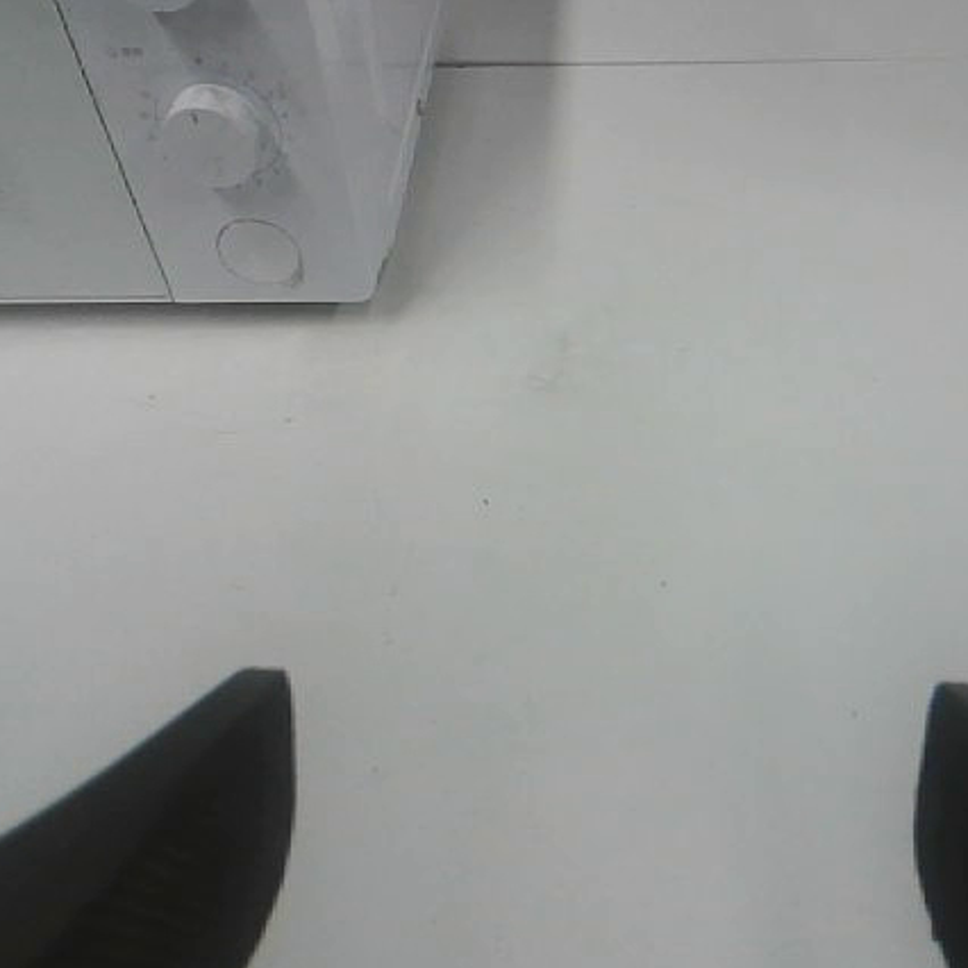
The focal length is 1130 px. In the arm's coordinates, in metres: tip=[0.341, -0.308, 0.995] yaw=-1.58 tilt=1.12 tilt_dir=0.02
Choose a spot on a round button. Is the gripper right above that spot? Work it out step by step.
Round button: pixel (262, 251)
Where the gripper would land: below the picture
Error right in the picture ≈ -0.156 m
Error up in the picture ≈ 0.346 m
Picture right, in the arm's axes = (cos(yaw), sin(yaw)) = (cos(-1.58), sin(-1.58)) = (-0.009, -1.000)
Picture up, in the arm's axes = (-sin(yaw), cos(yaw)) = (1.000, -0.009)
Move = error right * picture right + error up * picture up = -0.156 * (-0.009, -1.000) + 0.346 * (1.000, -0.009) = (0.347, 0.153) m
New position = tip + move = (0.341, -0.308) + (0.347, 0.153) = (0.688, -0.155) m
Length of the move = sqrt(0.347^2 + 0.153^2) = 0.379 m
Lined up (within 0.02 m)? 0.379 >= 0.02, so no
